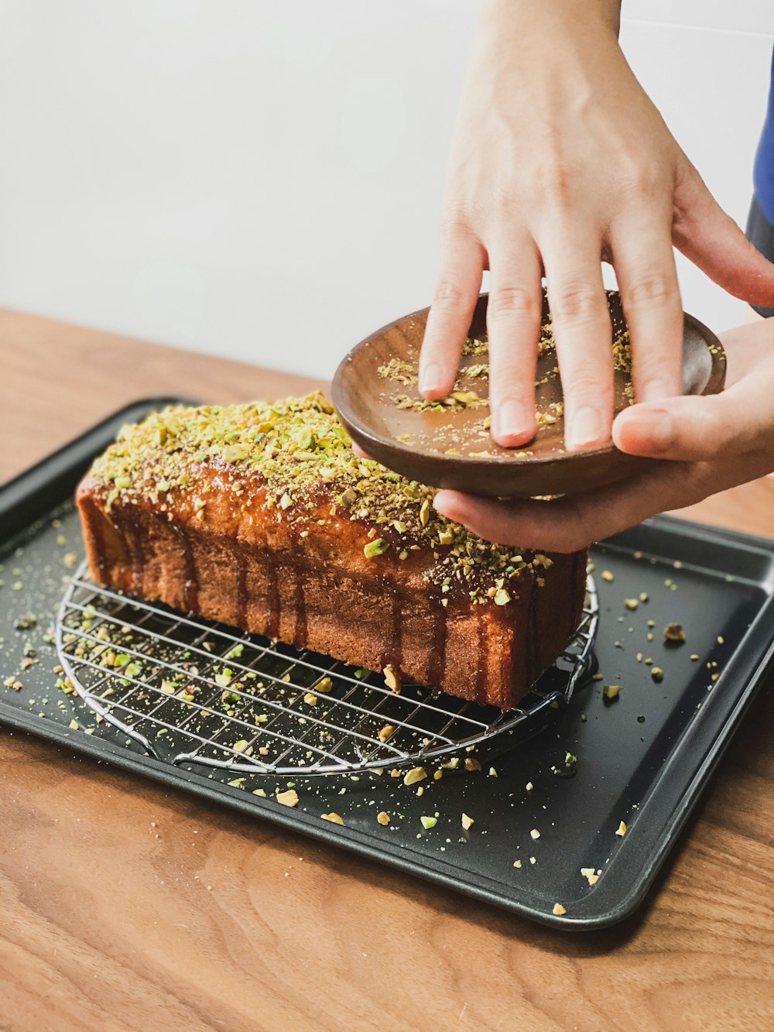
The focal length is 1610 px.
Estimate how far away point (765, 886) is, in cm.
46.1
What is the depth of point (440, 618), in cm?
52.1
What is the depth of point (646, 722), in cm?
51.6
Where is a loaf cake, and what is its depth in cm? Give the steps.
Location: (320, 551)
Endpoints: (93, 464), (568, 638)
Size in the image = √((568 − 93)² + (638 − 464)²) = 506 px
Real size ≈ 17.0 cm
Depth = focal length × real size ÷ size in the image = 1610 × 17.0 ÷ 506 = 54.1 cm
